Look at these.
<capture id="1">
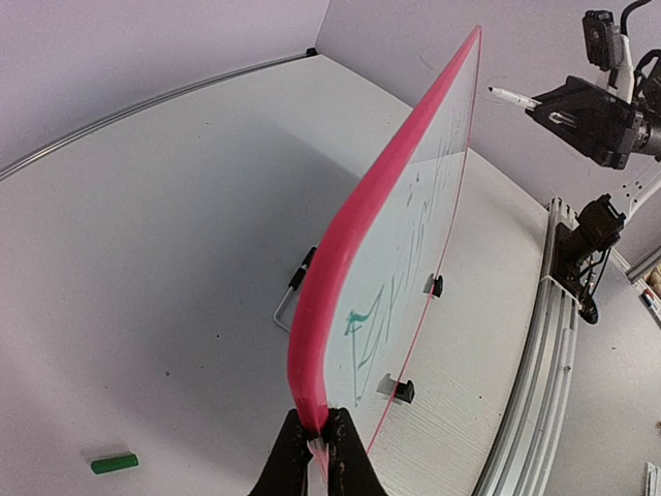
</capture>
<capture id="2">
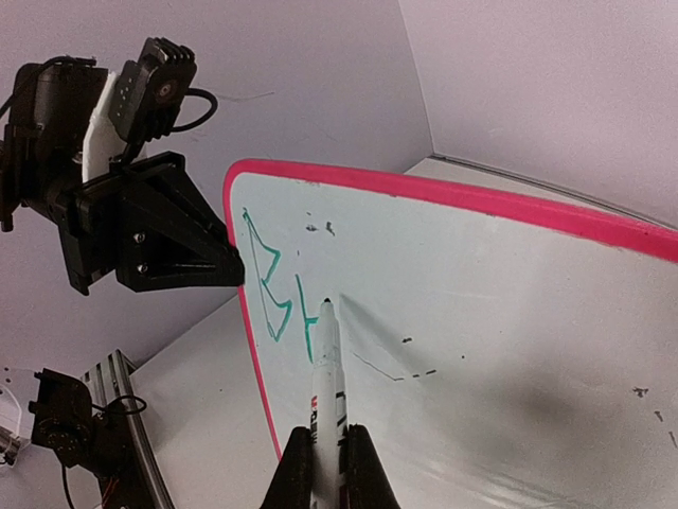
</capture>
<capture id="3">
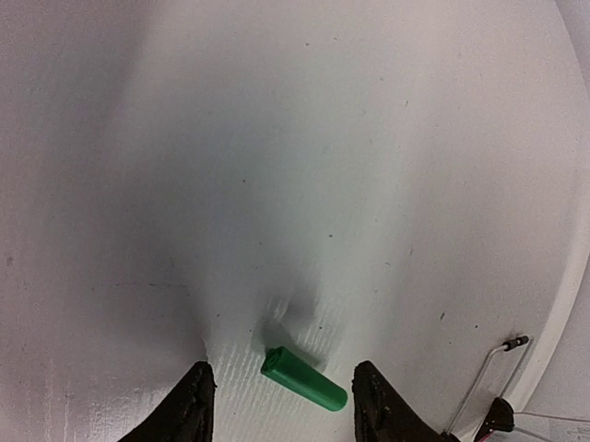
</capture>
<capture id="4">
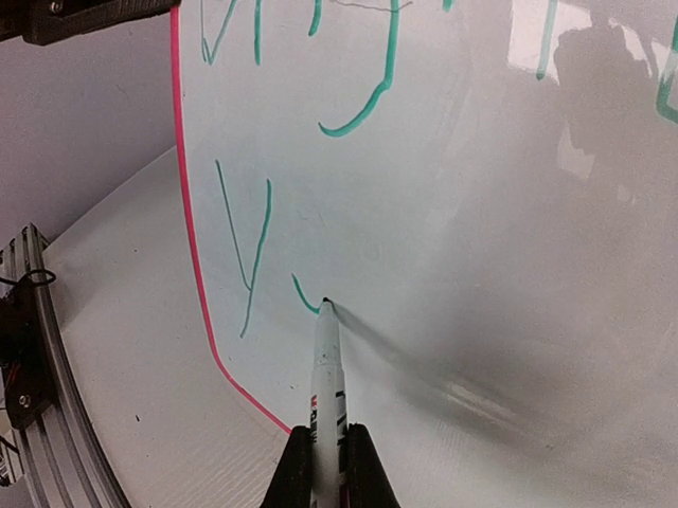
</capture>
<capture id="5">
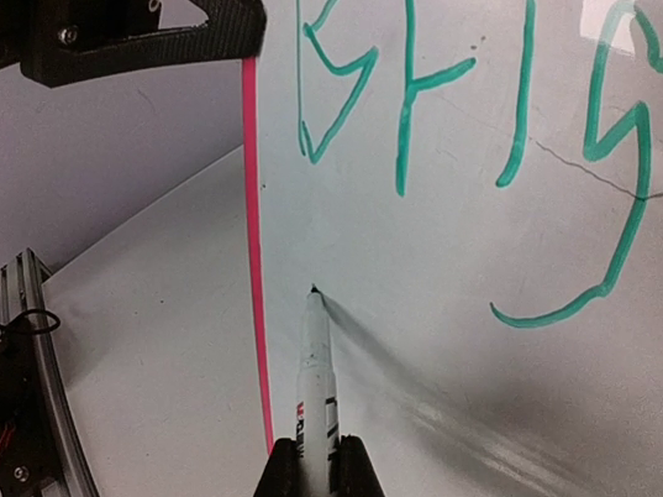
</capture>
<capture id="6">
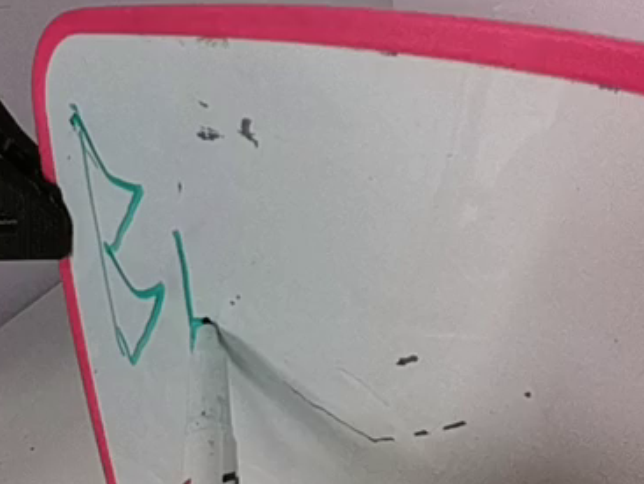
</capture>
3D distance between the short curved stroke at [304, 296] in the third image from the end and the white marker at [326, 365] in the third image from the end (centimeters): 3.8
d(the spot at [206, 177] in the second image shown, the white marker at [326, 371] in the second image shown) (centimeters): 47.6
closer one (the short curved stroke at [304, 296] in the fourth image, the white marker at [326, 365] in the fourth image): white marker
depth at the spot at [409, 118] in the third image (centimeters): 11.8
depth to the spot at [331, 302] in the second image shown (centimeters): 13.4
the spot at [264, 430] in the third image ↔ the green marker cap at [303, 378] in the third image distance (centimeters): 4.2
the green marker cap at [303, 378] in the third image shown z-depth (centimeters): 10.2
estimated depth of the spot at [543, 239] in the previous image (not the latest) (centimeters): 7.4
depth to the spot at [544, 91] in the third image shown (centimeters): 20.0
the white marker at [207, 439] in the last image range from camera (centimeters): 10.2
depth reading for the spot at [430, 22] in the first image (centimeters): 68.3
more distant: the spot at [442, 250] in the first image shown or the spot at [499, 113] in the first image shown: spot at [499, 113] in the first image shown
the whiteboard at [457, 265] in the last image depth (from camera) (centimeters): 8.6
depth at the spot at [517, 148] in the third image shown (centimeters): 17.7
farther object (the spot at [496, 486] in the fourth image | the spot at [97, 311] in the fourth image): spot at [97, 311] in the fourth image
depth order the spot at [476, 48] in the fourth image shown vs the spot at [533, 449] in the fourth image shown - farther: spot at [533, 449] in the fourth image shown
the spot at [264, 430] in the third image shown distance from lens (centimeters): 11.6
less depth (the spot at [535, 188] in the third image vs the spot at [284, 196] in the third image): spot at [284, 196] in the third image
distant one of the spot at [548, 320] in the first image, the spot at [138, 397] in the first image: spot at [548, 320] in the first image
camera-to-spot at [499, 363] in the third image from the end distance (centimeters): 9.5
